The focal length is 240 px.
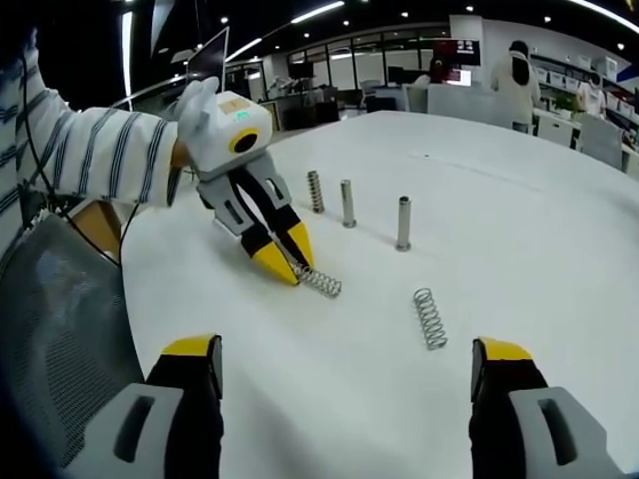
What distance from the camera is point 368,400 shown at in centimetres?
13.4

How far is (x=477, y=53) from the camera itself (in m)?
1.857

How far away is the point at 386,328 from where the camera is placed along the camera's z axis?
17.7 centimetres

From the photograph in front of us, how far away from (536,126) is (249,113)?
2.996 m

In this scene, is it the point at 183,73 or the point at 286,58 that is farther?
the point at 286,58

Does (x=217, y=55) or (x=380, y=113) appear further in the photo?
(x=380, y=113)

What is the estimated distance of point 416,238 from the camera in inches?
10.19

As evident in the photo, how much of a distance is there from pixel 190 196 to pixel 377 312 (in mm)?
499

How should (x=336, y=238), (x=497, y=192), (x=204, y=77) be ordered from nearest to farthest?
(x=336, y=238)
(x=497, y=192)
(x=204, y=77)

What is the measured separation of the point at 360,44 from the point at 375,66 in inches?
30.50

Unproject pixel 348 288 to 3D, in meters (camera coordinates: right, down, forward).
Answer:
(0.026, 0.045, 0.219)

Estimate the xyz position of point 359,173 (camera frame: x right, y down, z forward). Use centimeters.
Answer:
(7.3, -12.3, 43.3)

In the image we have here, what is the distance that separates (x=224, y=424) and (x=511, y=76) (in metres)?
2.651

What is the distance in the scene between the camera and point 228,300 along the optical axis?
23.1cm

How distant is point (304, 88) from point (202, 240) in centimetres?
567.0

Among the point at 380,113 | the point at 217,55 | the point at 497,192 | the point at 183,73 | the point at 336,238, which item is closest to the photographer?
the point at 336,238

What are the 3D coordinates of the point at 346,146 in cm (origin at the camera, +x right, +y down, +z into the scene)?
(6.8, -23.9, 58.9)

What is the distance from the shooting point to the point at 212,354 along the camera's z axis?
0.242 feet

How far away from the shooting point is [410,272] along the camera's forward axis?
220 mm

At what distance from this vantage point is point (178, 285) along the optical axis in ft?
0.854

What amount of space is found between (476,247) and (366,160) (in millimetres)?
319

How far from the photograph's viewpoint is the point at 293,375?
15.9 centimetres

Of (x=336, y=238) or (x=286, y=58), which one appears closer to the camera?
(x=336, y=238)
